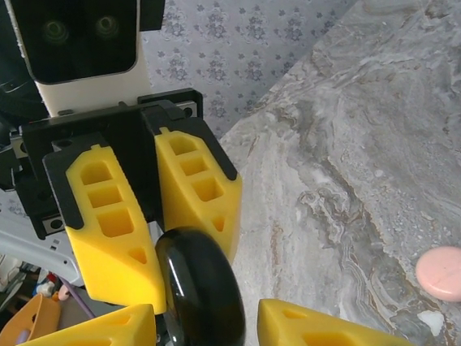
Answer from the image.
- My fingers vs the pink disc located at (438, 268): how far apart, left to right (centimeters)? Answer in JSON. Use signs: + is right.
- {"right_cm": 20.9}
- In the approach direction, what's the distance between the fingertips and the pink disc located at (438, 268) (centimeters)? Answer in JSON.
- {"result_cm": 15.4}
